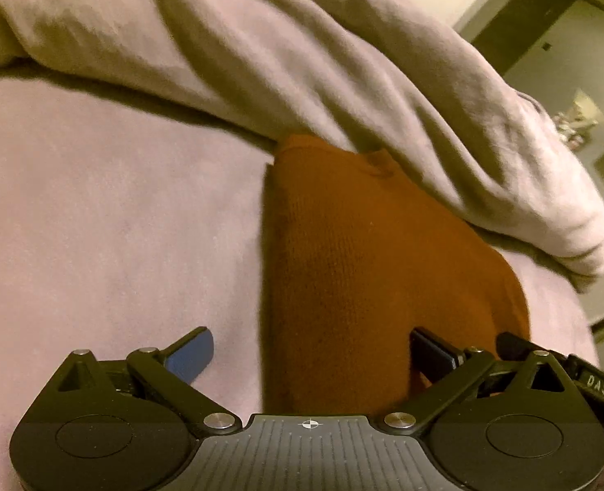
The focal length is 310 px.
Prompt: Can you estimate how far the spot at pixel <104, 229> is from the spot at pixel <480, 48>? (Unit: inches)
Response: roughly 163.6 inches

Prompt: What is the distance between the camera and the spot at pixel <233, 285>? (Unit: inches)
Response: The camera is 6.4 inches from the spot at pixel <233, 285>.

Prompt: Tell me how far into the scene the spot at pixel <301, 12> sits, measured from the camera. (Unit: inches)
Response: Somewhere near 8.0 inches.

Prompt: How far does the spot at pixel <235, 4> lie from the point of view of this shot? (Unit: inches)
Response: I'd say 7.3 inches.

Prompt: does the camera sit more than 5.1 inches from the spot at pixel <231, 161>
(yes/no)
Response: Yes.

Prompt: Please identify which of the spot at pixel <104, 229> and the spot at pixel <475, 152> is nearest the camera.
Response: I'd say the spot at pixel <104, 229>.

